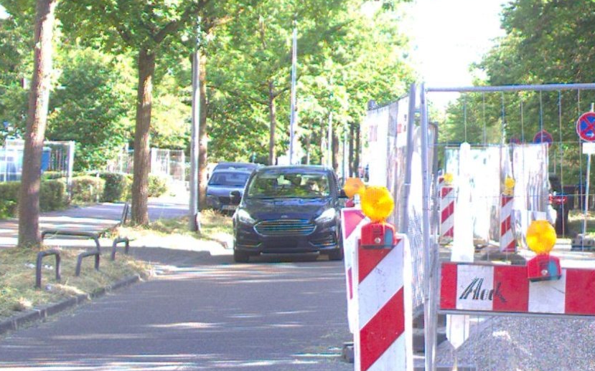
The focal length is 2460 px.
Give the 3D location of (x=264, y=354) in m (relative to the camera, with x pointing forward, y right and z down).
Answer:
(20.96, -0.28, 1.43)

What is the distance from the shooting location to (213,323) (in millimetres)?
25110

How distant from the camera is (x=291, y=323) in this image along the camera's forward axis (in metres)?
24.8

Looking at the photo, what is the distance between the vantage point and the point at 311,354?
20.7 metres

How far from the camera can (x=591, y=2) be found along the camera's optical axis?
2601 inches

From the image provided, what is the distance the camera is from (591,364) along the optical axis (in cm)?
1822

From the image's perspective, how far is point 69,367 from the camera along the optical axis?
64.9 ft

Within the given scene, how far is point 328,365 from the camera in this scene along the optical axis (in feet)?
63.8

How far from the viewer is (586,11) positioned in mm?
63876

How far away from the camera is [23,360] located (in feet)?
67.4
